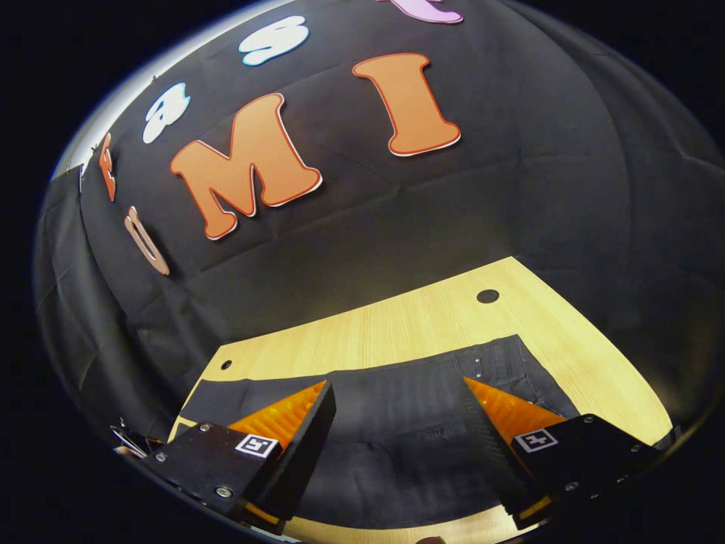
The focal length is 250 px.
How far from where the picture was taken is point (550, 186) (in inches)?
17.19

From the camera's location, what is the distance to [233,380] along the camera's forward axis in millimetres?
572

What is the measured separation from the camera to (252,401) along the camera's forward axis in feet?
1.50

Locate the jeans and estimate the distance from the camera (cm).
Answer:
(395, 393), 35.1 cm

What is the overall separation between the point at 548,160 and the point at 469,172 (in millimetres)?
225

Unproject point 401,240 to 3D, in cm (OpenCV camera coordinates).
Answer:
(9.1, -8.4, 56.8)

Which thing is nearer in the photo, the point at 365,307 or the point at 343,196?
the point at 343,196

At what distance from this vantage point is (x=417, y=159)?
454 millimetres

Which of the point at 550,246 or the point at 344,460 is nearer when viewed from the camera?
the point at 344,460

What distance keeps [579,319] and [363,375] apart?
43.4cm

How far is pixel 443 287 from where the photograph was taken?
2.015 ft

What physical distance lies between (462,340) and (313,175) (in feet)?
1.58

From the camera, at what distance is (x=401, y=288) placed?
648 mm

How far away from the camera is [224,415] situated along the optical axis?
42.9cm

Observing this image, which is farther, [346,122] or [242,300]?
[242,300]

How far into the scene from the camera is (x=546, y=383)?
23.7 centimetres

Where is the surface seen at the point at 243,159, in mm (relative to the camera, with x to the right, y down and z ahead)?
(-269, -280, 438)

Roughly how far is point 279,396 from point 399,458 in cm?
31.9
